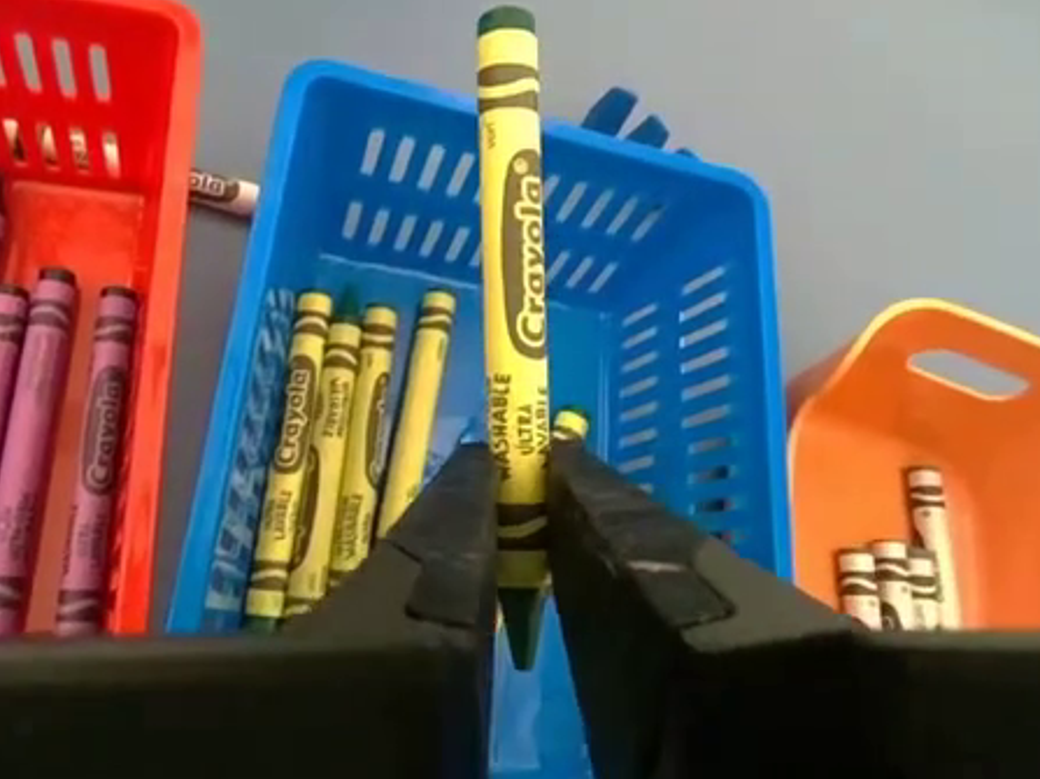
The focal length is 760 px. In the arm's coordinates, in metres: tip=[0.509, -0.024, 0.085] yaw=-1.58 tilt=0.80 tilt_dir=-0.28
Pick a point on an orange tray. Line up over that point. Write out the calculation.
Orange tray: pixel (1024, 503)
Where the gripper would land: (398, 567)
Error right in the picture ≈ 0.177 m
Error up in the picture ≈ 0.023 m
Picture right, in the arm's axes = (cos(yaw), sin(yaw)) = (cos(-1.58), sin(-1.58)) = (-0.009, -1.000)
Picture up, in the arm's axes = (-sin(yaw), cos(yaw)) = (1.000, -0.009)
Move = error right · picture right + error up · picture up = 0.177 · (-0.009, -1.000) + 0.023 · (1.000, -0.009) = (0.021, -0.177) m
Goal = tip + move = (0.509, -0.024) + (0.021, -0.177) = (0.530, -0.201) m
Length of the move = √(0.021² + (-0.177)²) = 0.178 m
Lined up before moving (within 0.02 m)? 0.178 ≥ 0.02, so no
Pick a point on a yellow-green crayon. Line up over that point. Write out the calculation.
Yellow-green crayon: pixel (510, 270)
Where the gripper would land: (398, 567)
Error right in the picture ≈ -0.007 m (measured in the arm's xy plane; from this camera angle, the point appears right of the landing spot)
Error up in the picture ≈ 0.024 m
Picture right, in the arm's axes = (cos(yaw), sin(yaw)) = (cos(-1.58), sin(-1.58)) = (-0.009, -1.000)
Picture up, in the arm's axes = (-sin(yaw), cos(yaw)) = (1.000, -0.009)
Move = error right · picture right + error up · picture up = -0.007 · (-0.009, -1.000) + 0.024 · (1.000, -0.009) = (0.024, 0.007) m
Goal = tip + move = (0.509, -0.024) + (0.024, 0.007) = (0.533, -0.017) m
Length of the move = √(0.024² + 0.007²) = 0.025 m
Lined up before moving (within 0.02 m)? 0.025 ≥ 0.02, so no
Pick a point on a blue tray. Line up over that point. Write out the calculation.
Blue tray: pixel (717, 345)
Where the gripper would land: (398, 567)
Error right in the picture ≈ 0.066 m
Error up in the picture ≈ 0.048 m
Picture right, in the arm's axes = (cos(yaw), sin(yaw)) = (cos(-1.58), sin(-1.58)) = (-0.009, -1.000)
Picture up, in the arm's axes = (-sin(yaw), cos(yaw)) = (1.000, -0.009)
Move = error right · picture right + error up · picture up = 0.066 · (-0.009, -1.000) + 0.048 · (1.000, -0.009) = (0.047, -0.066) m
Goal = tip + move = (0.509, -0.024) + (0.047, -0.066) = (0.556, -0.090) m
Length of the move = √(0.047² + (-0.066)²) = 0.081 m
Lined up before moving (within 0.02 m)? 0.081 ≥ 0.02, so no
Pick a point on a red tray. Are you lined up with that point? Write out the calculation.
Red tray: pixel (154, 84)
Where the gripper would land: (398, 567)
Error right in the picture ≈ -0.065 m
Error up in the picture ≈ 0.091 m
Picture right, in the arm's axes = (cos(yaw), sin(yaw)) = (cos(-1.58), sin(-1.58)) = (-0.009, -1.000)
Picture up, in the arm's axes = (-sin(yaw), cos(yaw)) = (1.000, -0.009)
Move = error right · picture right + error up · picture up = -0.065 · (-0.009, -1.000) + 0.091 · (1.000, -0.009) = (0.092, 0.064) m
Goal = tip + move = (0.509, -0.024) + (0.092, 0.064) = (0.601, 0.040) m
Length of the move = √(0.092² + 0.064²) = 0.112 m
Lined up (within 0.02 m)? 0.112 ≥ 0.02, so no
